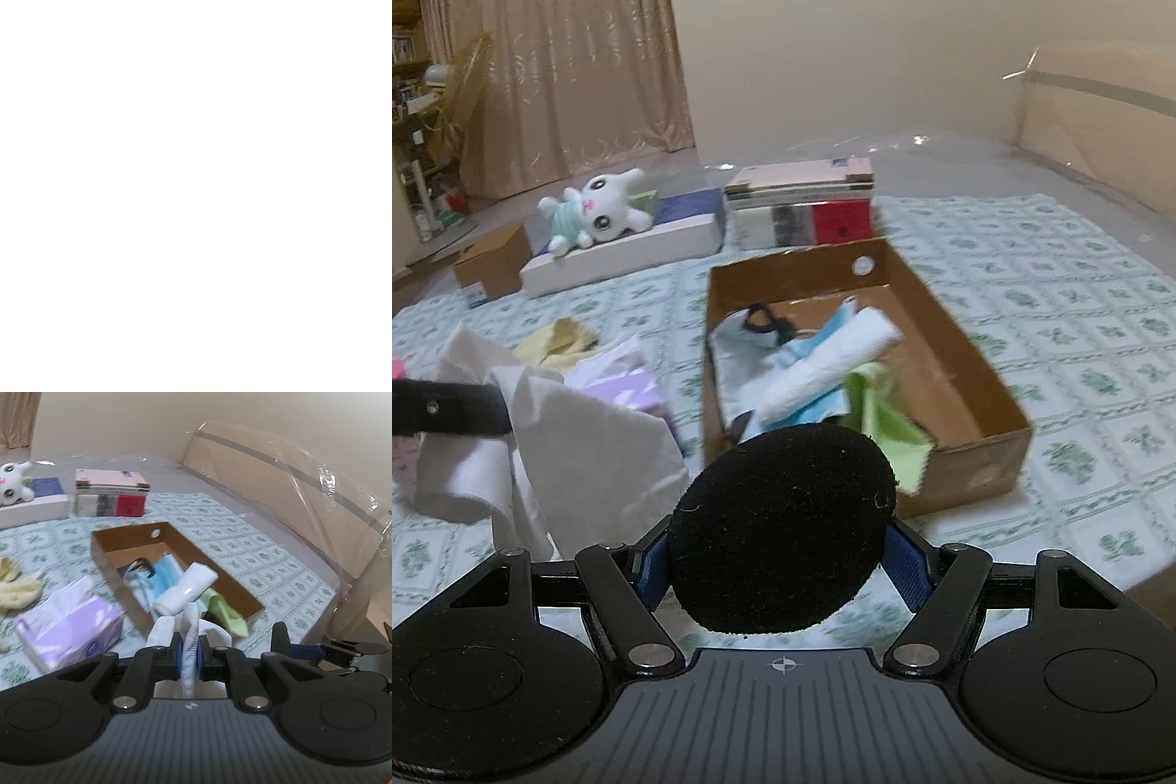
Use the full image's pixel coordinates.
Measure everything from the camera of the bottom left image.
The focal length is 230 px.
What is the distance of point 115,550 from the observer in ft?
1.670

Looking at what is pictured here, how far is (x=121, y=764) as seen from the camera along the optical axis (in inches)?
1.44

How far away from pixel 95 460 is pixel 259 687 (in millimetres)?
1512

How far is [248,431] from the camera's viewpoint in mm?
1251

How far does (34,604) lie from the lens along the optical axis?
12.75 inches

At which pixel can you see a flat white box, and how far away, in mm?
(16, 513), 429 mm

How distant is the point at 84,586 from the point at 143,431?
1.497 m

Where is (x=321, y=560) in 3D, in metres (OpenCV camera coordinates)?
(0.651, -0.136, 1.037)

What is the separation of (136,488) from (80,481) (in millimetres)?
180

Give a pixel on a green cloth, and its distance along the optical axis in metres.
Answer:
(226,615), 0.355 metres

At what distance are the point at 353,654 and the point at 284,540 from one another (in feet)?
2.975

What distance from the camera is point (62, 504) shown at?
1.698ft

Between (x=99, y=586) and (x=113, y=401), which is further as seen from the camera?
(x=113, y=401)

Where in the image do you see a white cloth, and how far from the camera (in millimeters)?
[189,633], 128 millimeters

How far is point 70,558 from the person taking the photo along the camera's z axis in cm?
44.0

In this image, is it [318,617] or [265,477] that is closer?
[318,617]

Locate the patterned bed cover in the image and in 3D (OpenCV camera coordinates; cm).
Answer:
[257,542], at (24.6, -18.0, 86.3)

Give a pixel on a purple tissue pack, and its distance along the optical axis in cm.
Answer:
[73,627], 25.2 cm

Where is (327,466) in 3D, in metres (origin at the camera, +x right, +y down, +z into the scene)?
(0.747, -0.679, 0.973)

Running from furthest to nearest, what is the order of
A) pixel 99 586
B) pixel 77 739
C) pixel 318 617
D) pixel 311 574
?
pixel 311 574 > pixel 318 617 > pixel 99 586 > pixel 77 739

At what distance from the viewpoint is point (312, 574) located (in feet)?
2.700

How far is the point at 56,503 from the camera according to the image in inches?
19.81

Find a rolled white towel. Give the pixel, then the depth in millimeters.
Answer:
(186, 588), 379 millimeters
